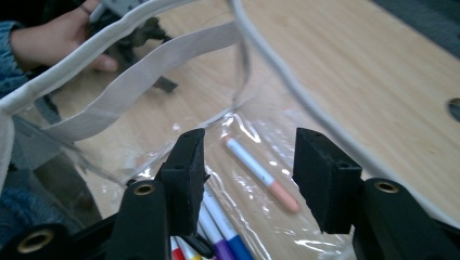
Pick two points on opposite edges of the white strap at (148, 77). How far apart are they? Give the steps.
Real size ≈ 16.5 cm
Opposite edges: (56, 138), (230, 23)
Size in the image = √((230 − 56)² + (138 − 23)²) = 209 px
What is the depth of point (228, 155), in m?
0.331
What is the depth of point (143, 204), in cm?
6.3
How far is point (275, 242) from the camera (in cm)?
28.1
